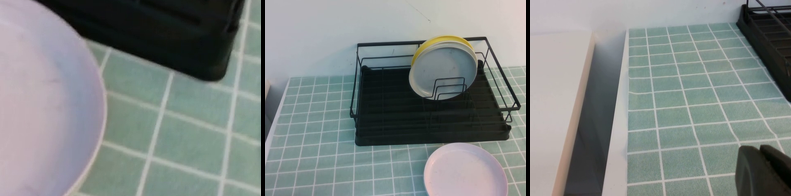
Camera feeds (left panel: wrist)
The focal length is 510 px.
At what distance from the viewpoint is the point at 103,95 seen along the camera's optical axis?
1.015ft

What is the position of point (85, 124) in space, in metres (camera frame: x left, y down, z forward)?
(0.027, 0.016, 0.307)

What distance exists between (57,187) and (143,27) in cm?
14.9

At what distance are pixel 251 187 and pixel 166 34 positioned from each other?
0.126 metres

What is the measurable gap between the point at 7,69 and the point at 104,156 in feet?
0.282

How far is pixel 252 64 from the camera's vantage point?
413mm

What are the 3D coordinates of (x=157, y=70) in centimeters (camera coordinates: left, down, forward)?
(-2.0, -2.1, 38.3)

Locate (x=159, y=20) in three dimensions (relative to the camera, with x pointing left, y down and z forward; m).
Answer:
(-0.021, -0.056, 0.373)

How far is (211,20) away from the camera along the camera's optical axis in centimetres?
41.4

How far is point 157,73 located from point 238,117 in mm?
68

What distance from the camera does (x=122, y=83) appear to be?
0.366 metres

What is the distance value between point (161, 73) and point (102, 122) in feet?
0.330

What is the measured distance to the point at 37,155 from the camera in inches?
11.79

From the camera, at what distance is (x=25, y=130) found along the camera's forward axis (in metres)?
0.310

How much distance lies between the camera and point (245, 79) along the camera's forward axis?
1.310 ft

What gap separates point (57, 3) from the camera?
383 mm

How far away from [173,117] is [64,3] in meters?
0.118

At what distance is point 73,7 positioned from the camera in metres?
0.382
